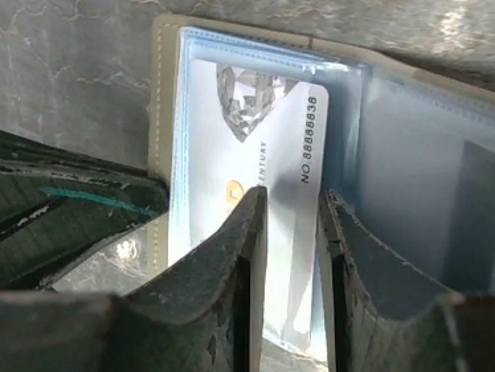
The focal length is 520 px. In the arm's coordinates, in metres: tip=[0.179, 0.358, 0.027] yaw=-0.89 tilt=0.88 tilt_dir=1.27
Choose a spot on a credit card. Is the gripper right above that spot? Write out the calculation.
Credit card: pixel (257, 125)
Where the gripper would land: (295, 198)
Offset right in the picture ≈ -0.013 m
Offset up in the picture ≈ 0.021 m
Picture right, in the arm's axes = (cos(yaw), sin(yaw)) = (cos(-0.89), sin(-0.89)) = (0.629, -0.777)
Picture up, in the arm's axes = (-sin(yaw), cos(yaw)) = (0.777, 0.629)
Move = offset right × picture right + offset up × picture up = -0.013 × (0.629, -0.777) + 0.021 × (0.777, 0.629) = (0.008, 0.023) m
Target = tip + move = (0.179, 0.358) + (0.008, 0.023) = (0.187, 0.381) m
Length of the move = √(0.008² + 0.023²) = 0.024 m
Lined up (within 0.02 m)? 0.024 ≥ 0.02, so no
